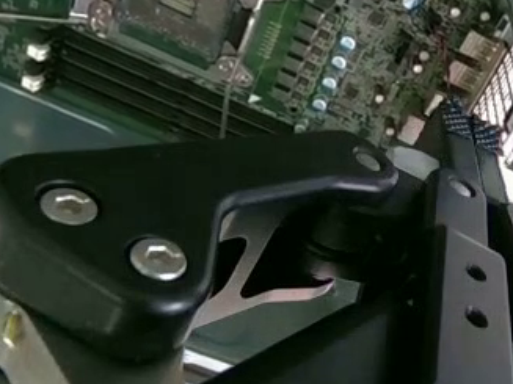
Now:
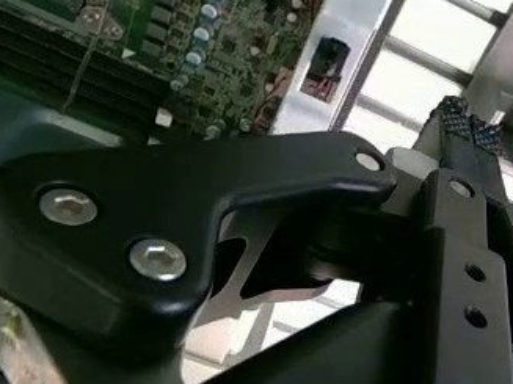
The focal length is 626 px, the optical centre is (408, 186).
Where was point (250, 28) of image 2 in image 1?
[373, 77]
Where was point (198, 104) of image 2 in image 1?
hidden
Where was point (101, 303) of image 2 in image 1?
on the gripper
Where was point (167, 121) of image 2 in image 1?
hidden
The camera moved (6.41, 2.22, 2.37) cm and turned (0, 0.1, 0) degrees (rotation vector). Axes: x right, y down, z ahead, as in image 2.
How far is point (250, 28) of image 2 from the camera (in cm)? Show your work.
In image 1: (373, 77)
Lens distortion: small
With the camera's turn undone = (373, 77) rotated by (0, -0.1, 0) degrees = (372, 77)
Parallax in x = 372 - 250 = 122 px
Pixels from centre = 372 - 408 = -36 px
Depth = (focal length * move right - pixels from centre * move ahead) / parallax = (626 * 6.41 - (-36) * 2.37) / 122 = (4012.66 - (-85.32)) / 122 = 4097.98 / 122 = 33.6 cm
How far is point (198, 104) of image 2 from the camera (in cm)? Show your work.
In image 1: hidden, so can't triangulate
Depth ~ 35.4 cm
